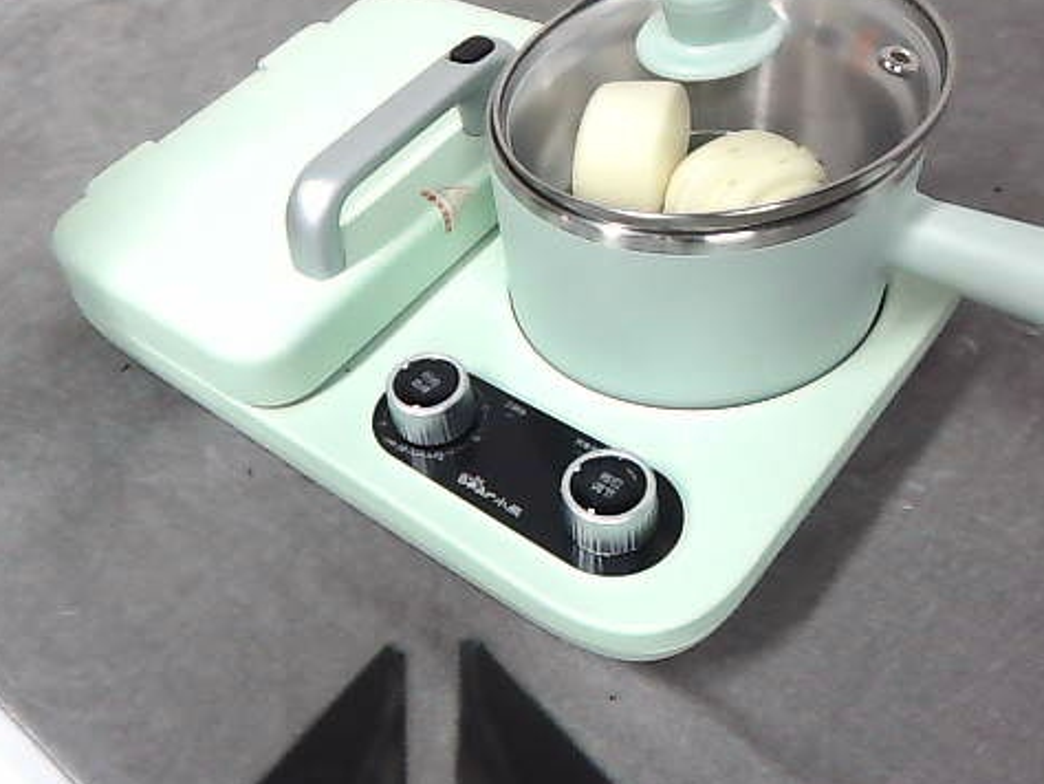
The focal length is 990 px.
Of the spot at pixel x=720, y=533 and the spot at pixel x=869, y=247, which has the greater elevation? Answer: the spot at pixel x=869, y=247
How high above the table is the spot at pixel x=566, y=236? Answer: approximately 0.130 metres
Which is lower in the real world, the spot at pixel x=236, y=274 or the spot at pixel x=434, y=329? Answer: the spot at pixel x=434, y=329
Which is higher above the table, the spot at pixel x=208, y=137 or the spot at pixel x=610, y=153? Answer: the spot at pixel x=610, y=153
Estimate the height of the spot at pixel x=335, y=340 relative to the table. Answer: approximately 0.073 metres
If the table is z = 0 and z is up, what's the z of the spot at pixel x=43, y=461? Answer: approximately 0.000 metres
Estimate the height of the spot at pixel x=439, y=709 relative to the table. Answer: approximately 0.000 metres
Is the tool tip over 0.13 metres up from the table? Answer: yes
